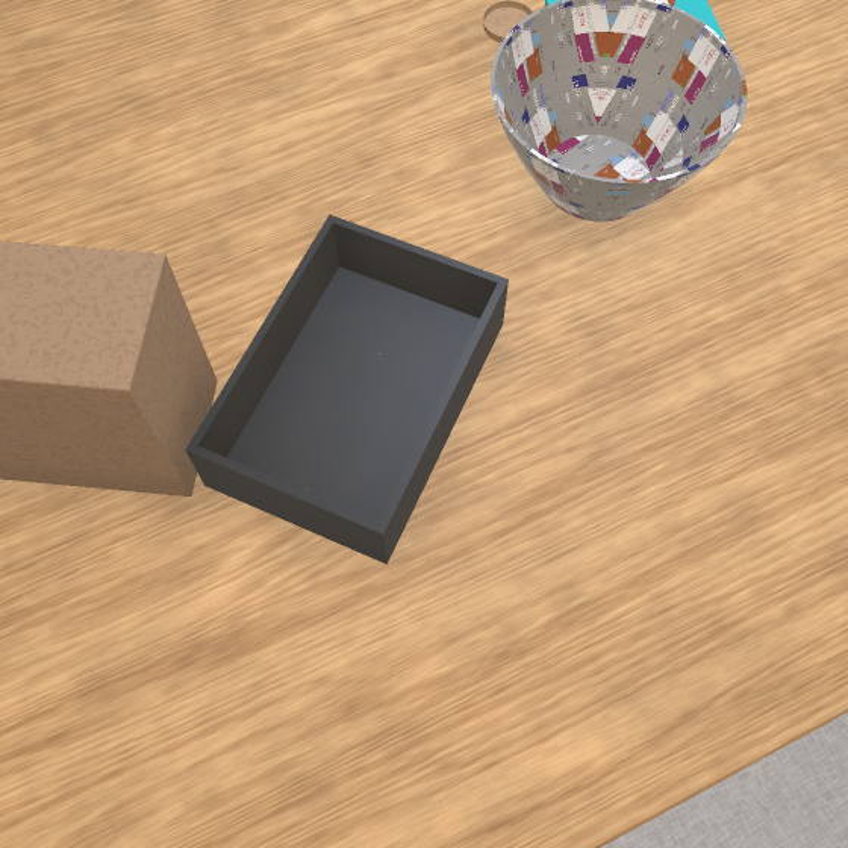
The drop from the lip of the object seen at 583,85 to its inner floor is 10.8cm.
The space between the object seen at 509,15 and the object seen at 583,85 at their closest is 10.7cm.
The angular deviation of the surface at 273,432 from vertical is 90°.
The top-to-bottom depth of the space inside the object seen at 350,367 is 5.8cm.
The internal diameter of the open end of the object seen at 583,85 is 19.4cm.
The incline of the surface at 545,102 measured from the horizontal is 63°.
